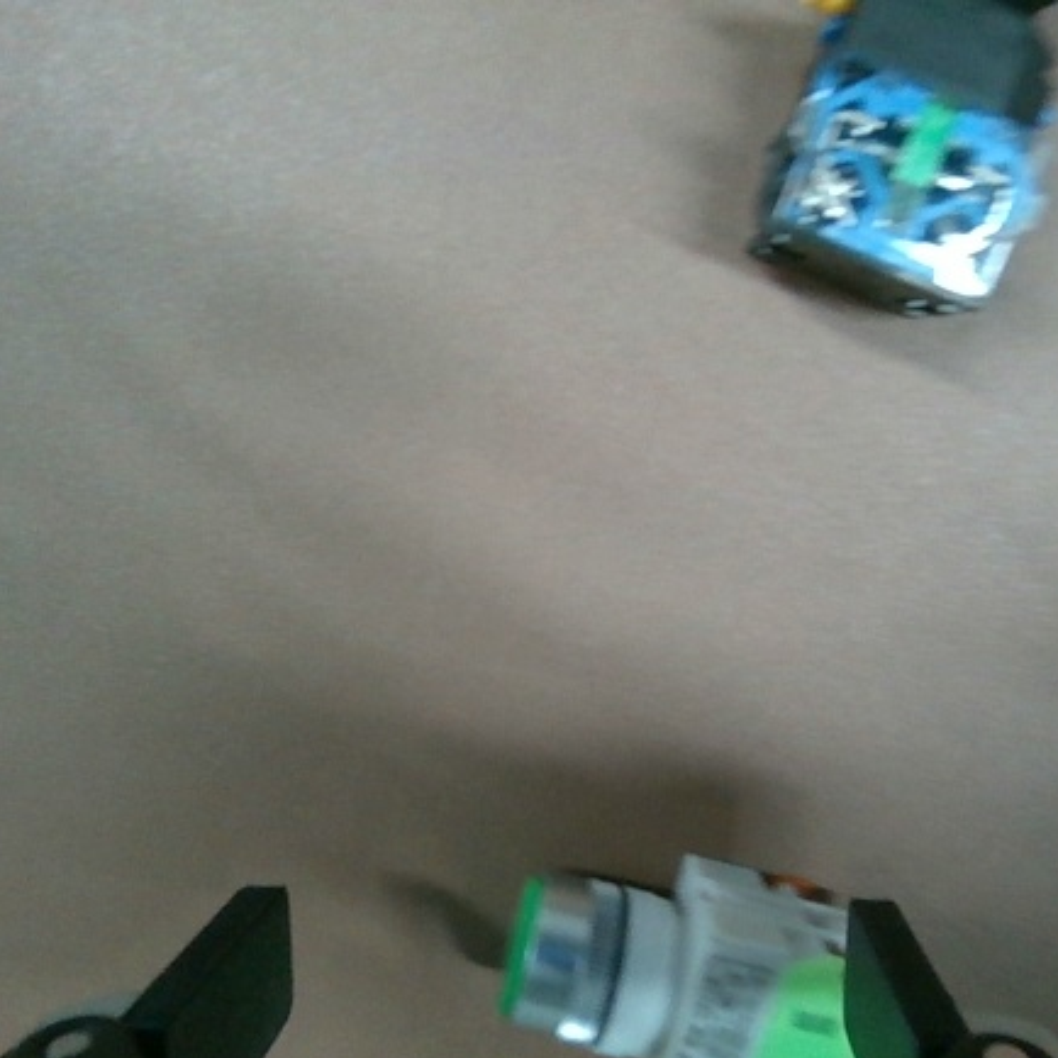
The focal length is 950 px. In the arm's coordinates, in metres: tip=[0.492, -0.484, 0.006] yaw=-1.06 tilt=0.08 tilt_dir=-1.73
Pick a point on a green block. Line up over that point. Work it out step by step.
Green block: at (808, 1054)
Spot straight below the gripper: (570, 952)
Error right in the image ≈ 0.039 m
Error up in the image ≈ -0.013 m
Image right, in the arm's axes = (cos(yaw), sin(yaw)) = (cos(-1.06), sin(-1.06)) = (0.489, -0.872)
Image up, in the arm's axes = (-sin(yaw), cos(yaw)) = (0.872, 0.489)
Move = error right × image right + error up × image up = 0.039 × (0.489, -0.872) + (-0.013) × (0.872, 0.489) = (0.008, -0.040) m
Target = tip + move = (0.492, -0.484) + (0.008, -0.040) = (0.500, -0.524) m
Length of the move = √(0.008² + (-0.040)²) = 0.041 m
Lined up before moving (within 0.02 m)? 0.041 ≥ 0.02, so no
